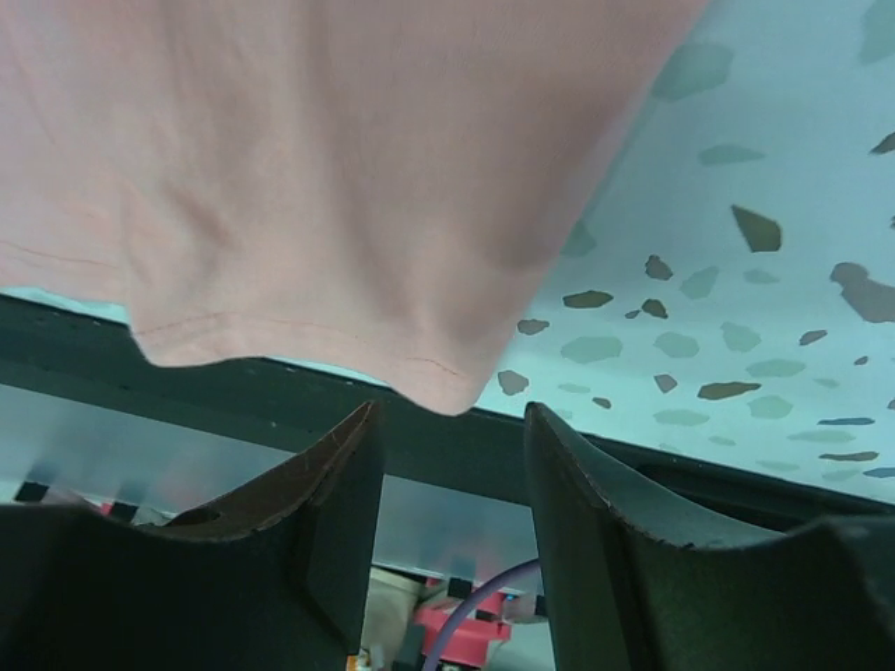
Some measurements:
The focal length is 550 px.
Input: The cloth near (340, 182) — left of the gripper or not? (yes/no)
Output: Yes.
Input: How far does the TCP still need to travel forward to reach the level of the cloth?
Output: I'd say 0.034 m.
